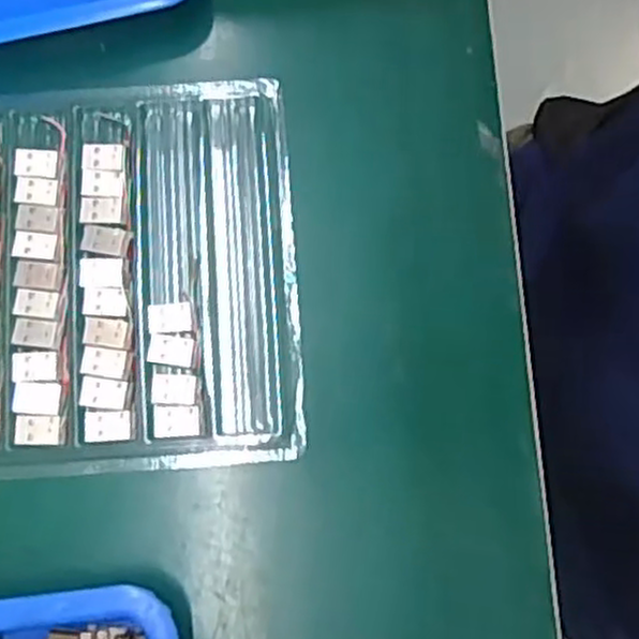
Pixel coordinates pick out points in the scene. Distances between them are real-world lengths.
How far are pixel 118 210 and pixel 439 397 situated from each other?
0.16 meters

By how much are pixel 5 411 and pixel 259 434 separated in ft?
0.34

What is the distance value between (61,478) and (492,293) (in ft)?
0.64

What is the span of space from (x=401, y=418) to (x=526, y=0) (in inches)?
34.42

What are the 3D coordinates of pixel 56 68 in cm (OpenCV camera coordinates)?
(-12.1, -11.6, 35.4)

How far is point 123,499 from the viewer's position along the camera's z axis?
13.12 inches

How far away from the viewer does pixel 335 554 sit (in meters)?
0.33

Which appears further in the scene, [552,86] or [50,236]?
[552,86]

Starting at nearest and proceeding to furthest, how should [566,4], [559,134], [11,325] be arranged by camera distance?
1. [11,325]
2. [559,134]
3. [566,4]

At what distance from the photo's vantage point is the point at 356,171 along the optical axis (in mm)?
356

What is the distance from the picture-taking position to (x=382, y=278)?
0.35m

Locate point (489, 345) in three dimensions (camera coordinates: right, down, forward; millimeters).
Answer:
(71, 10, 342)

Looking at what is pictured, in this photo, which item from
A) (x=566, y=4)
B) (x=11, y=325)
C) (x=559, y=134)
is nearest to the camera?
(x=11, y=325)

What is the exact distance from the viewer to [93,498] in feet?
1.09

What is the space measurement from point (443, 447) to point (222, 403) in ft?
0.30

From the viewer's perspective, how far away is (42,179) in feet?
1.11

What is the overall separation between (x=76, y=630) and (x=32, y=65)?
0.792 ft

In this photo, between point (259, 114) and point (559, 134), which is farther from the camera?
point (559, 134)

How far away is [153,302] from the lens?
1.096ft

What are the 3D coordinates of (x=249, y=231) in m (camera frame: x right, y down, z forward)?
(-0.031, -0.039, 0.348)

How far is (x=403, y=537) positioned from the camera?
33.7 centimetres

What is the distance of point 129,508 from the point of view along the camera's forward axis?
13.13 inches
